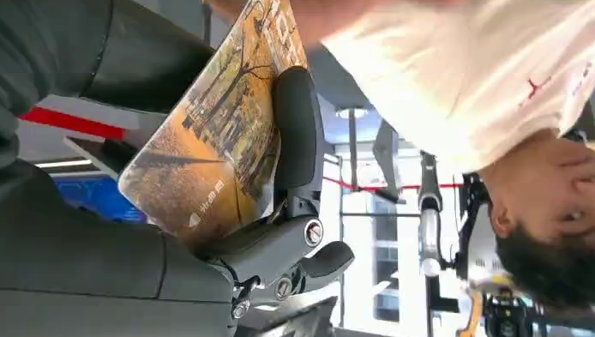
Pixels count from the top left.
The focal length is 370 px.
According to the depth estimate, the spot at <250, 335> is 2.37 meters from the camera.
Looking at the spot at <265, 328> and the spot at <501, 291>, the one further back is the spot at <265, 328>.
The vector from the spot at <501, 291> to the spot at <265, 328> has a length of 1.45 meters.
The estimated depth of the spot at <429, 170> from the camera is 1.73 meters.
